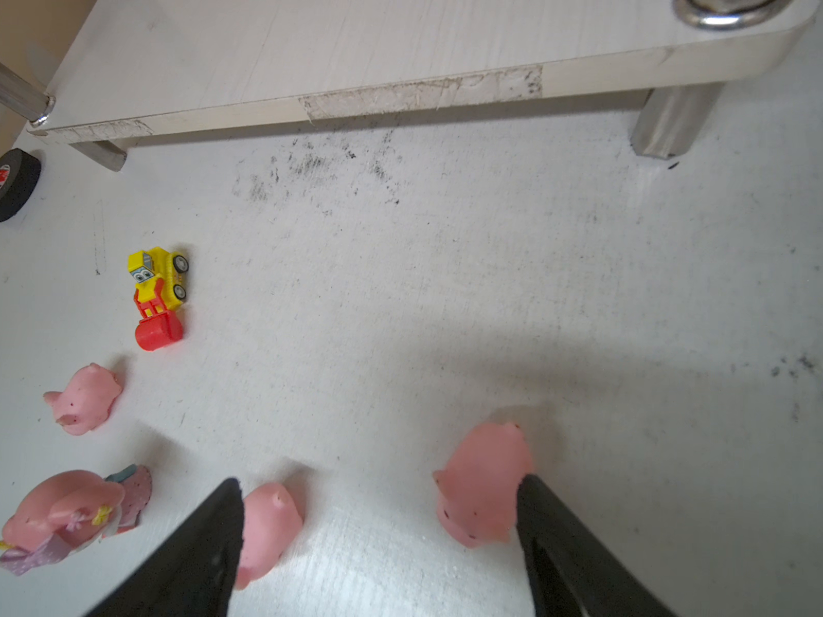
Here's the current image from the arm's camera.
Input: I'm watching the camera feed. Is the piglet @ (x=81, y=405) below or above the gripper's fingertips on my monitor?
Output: above
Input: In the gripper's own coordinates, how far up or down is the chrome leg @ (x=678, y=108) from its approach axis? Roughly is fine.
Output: 9 centimeters up
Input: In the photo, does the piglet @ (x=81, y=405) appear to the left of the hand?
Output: yes
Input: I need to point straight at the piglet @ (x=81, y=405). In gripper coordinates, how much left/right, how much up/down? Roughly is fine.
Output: 20 centimeters to the left, then 8 centimeters down
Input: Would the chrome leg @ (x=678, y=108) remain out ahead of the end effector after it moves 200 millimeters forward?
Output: no
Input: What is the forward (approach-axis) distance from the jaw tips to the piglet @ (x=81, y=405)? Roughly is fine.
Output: about 12 centimeters
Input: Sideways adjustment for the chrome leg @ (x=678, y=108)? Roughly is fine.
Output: 13 centimeters to the right
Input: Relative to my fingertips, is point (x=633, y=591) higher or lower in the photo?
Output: lower
